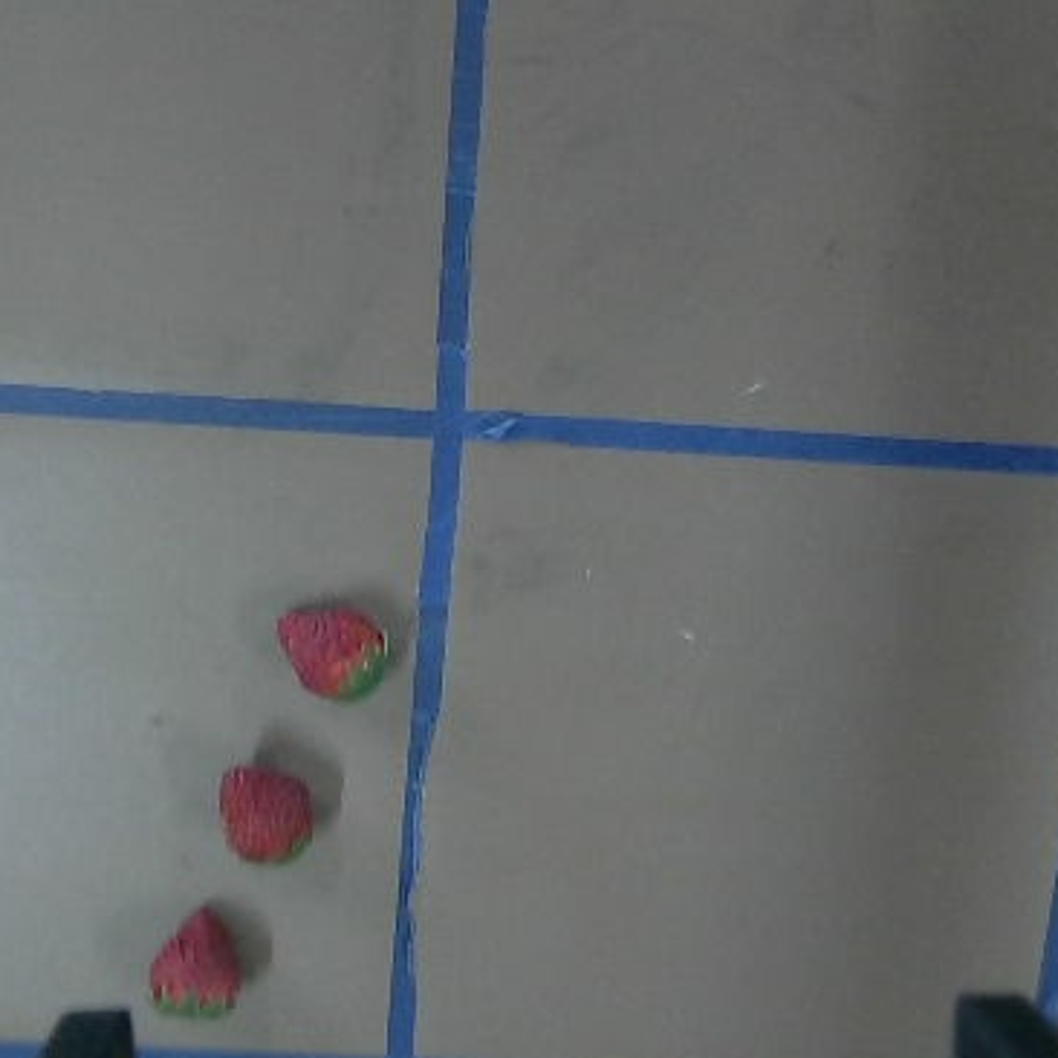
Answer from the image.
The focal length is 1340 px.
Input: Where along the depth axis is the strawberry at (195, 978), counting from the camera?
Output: Roughly 18.0 inches.
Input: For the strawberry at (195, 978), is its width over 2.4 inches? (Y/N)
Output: N.
